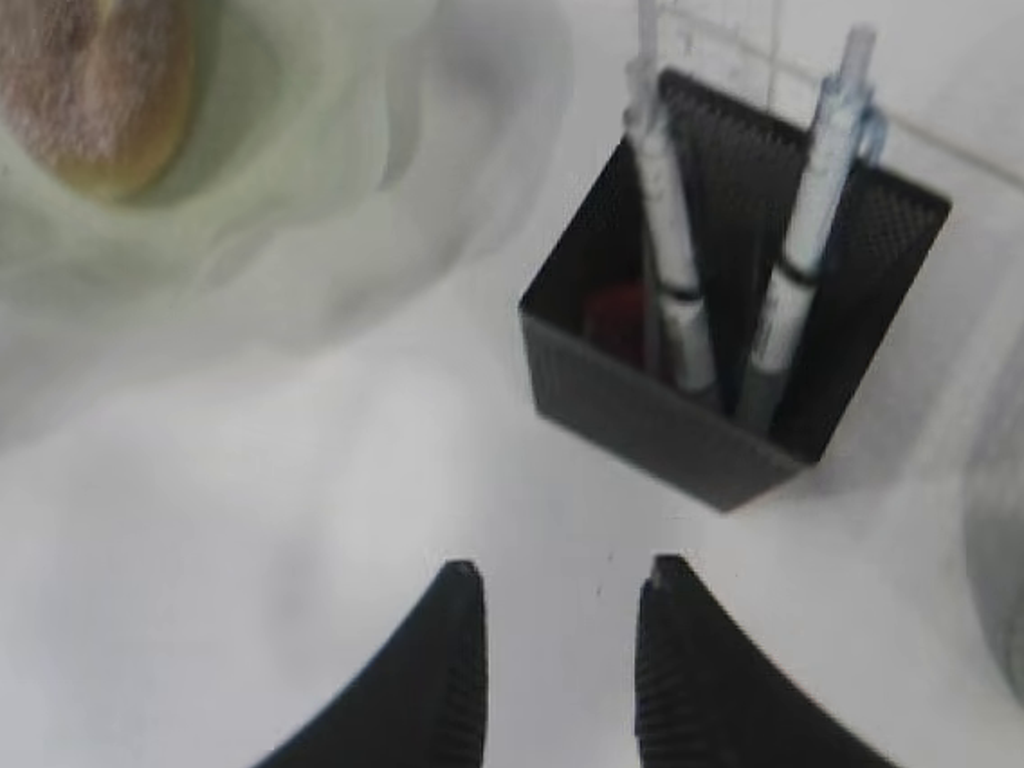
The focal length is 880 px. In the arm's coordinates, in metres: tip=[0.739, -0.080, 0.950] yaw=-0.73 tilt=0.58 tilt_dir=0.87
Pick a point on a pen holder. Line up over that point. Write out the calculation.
Pen holder: at (734, 352)
Spot straight below the gripper: (558, 555)
Error right in the image: about 0.053 m
Error up in the image: about 0.061 m
Image right, in the arm's axes = (cos(yaw), sin(yaw)) = (cos(-0.73), sin(-0.73)) = (0.745, -0.667)
Image up, in the arm's axes = (-sin(yaw), cos(yaw)) = (0.667, 0.745)
Move = error right * image right + error up * image up = 0.053 * (0.745, -0.667) + 0.061 * (0.667, 0.745) = (0.080, 0.010) m
Goal = tip + move = (0.739, -0.080) + (0.080, 0.010) = (0.819, -0.070) m
Distance to move = sqrt(0.080^2 + 0.010^2) = 0.081 m
Already lined up (within 0.02 m)? 0.081 >= 0.02, so no
